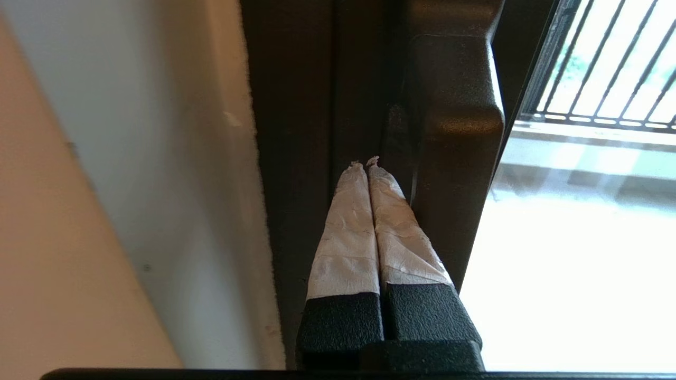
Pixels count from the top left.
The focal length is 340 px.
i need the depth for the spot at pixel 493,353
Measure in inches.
42.6
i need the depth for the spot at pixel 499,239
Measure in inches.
57.3
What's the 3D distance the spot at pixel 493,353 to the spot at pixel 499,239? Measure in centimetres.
52.4
